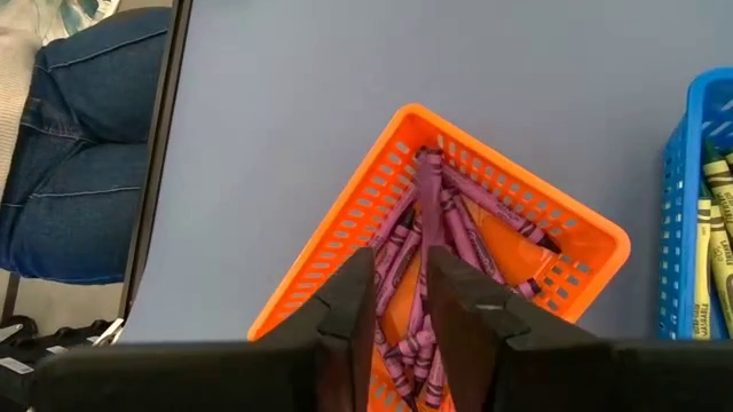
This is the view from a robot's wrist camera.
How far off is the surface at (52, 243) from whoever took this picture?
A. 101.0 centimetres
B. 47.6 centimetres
B.

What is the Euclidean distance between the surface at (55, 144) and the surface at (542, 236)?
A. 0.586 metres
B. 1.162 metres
A.

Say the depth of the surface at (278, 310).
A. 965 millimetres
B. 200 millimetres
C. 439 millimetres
B.

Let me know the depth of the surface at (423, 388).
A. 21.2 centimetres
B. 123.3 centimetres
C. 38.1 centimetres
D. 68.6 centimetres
A.

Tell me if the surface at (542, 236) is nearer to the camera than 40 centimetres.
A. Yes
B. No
A.

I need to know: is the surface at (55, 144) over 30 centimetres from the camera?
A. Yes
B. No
A.

